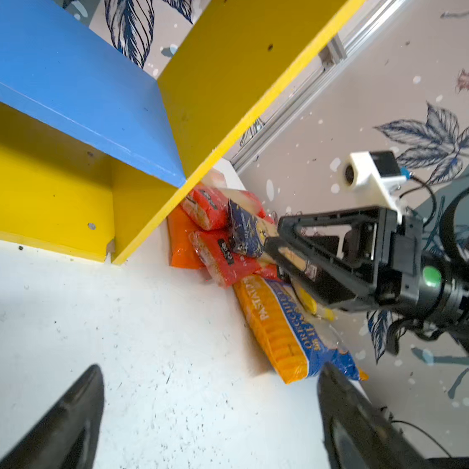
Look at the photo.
Should someone who says the blue-labelled spaghetti pack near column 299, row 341 appears left of the gripper in the wrist camera view be corrected?
=> Yes.
If the gripper sweeps from the far left of the camera view to the far right, does it pass the blue-labelled spaghetti pack before or after passing its current position?
=> After.
